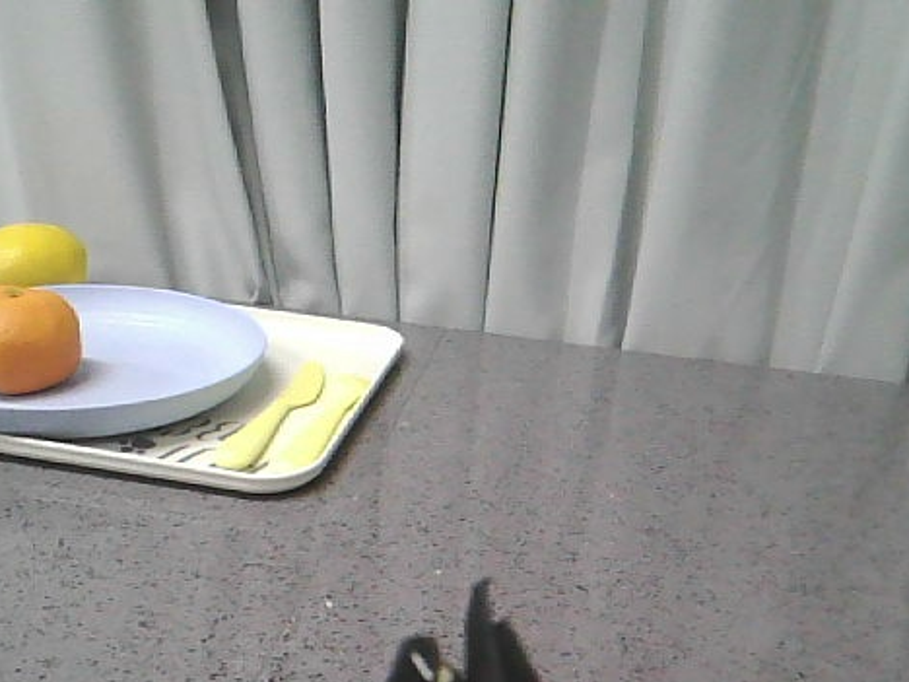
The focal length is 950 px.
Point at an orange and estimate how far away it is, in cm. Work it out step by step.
Pixel: (14, 339)
Edge pixels: (14, 286), (14, 393)
Span in the image = 393 - 286 = 107 px
Actual span ~ 6.4 cm
Depth = focal length * actual span / span in the image = 950 * 6.4 / 107 = 56.8 cm
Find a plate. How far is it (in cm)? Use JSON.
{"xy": [166, 354], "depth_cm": 66.3}
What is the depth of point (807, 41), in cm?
65.6
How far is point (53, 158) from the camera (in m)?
0.784
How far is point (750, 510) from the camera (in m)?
0.530
